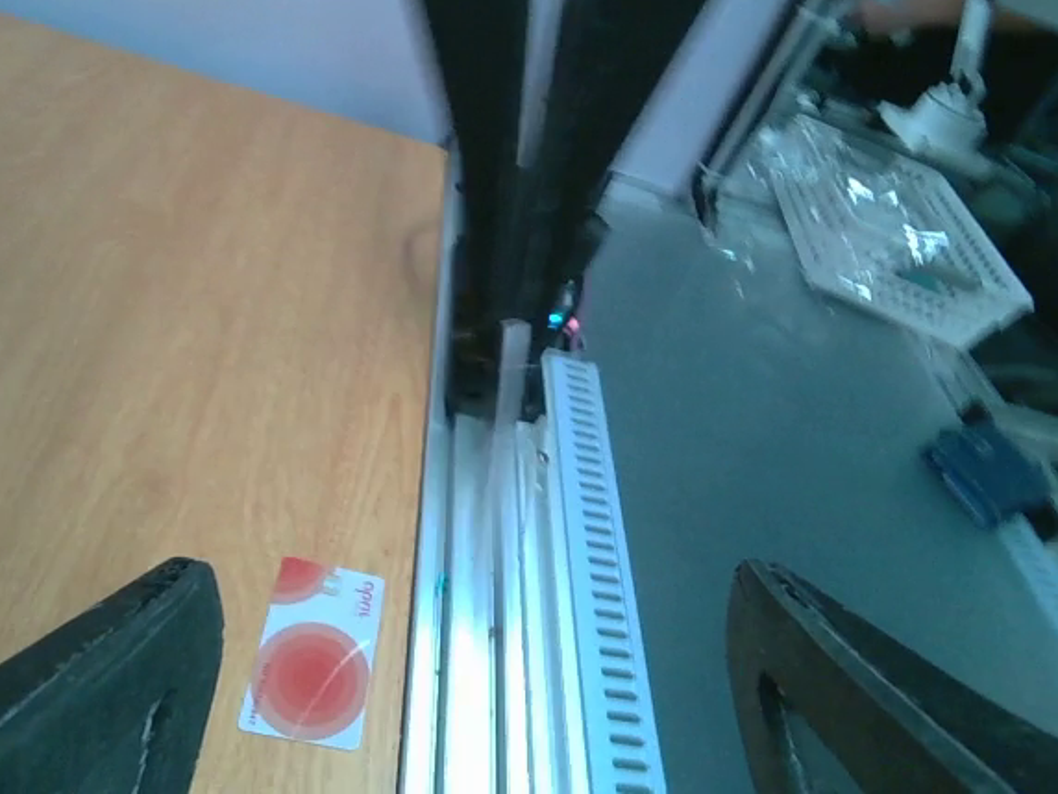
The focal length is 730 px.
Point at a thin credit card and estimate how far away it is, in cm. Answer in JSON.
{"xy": [311, 678], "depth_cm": 33.3}
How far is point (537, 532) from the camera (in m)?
0.429
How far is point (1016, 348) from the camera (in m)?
0.862
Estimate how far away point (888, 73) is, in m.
1.228
